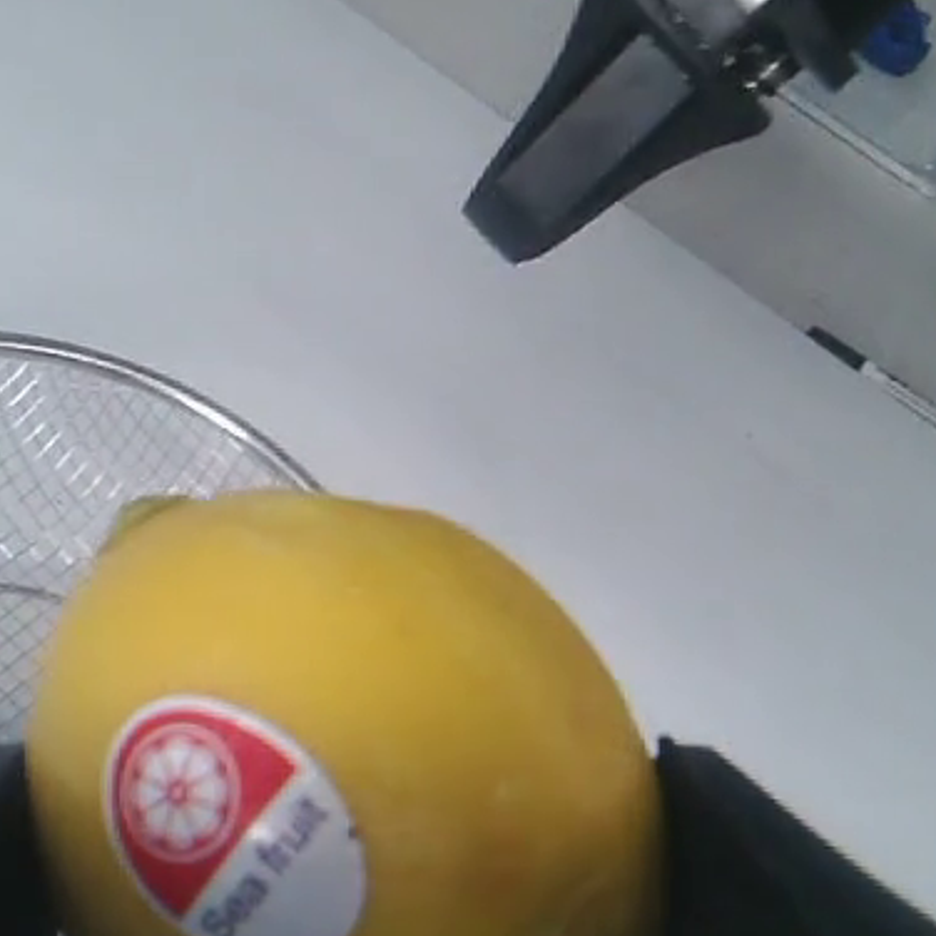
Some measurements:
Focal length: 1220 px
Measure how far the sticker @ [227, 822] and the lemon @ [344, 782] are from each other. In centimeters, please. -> 0.9 centimeters
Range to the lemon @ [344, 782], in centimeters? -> 9.2 centimeters
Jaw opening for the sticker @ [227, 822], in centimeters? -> 2.3 centimeters
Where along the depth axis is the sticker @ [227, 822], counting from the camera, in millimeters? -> 92 millimeters
